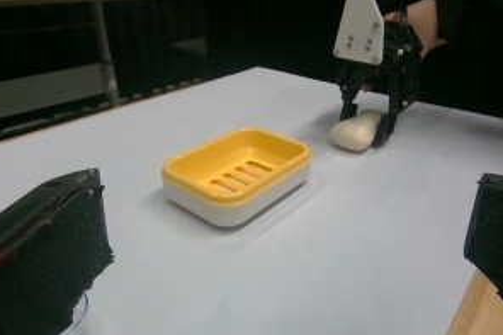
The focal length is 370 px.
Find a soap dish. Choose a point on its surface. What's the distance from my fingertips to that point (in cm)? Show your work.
Where the fingertips would meet: pixel (283, 196), depth ≈ 11.4 cm
Soap dish: pixel (228, 177), depth ≈ 36.3 cm
Ahead = object depth − fingertip depth = 36.3 − 11.4 = 24.9 cm
Right of the fingertips ≈ -3.2 cm
Down from the fingertips ≈ -0.2 cm
Total distance = √(ahead² + right² + down²) = √(24.9² + (-3.2)² + (-0.2)²) = 25.1 cm
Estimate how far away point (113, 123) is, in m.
0.514
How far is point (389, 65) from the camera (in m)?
0.406
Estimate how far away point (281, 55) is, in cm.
108.1
